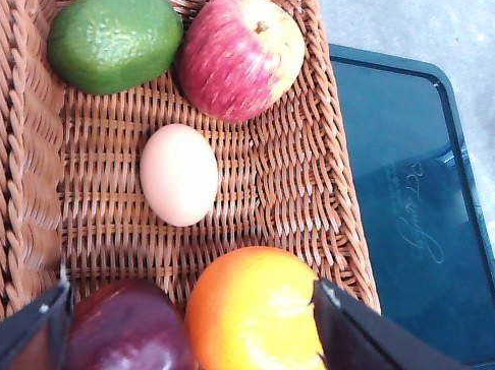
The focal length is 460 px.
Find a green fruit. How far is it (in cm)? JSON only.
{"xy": [115, 38], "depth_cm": 24.2}
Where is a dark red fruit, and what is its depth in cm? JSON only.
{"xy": [126, 354], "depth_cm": 18.9}
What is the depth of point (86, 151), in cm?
27.5
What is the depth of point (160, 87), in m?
0.306
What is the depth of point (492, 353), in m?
0.368
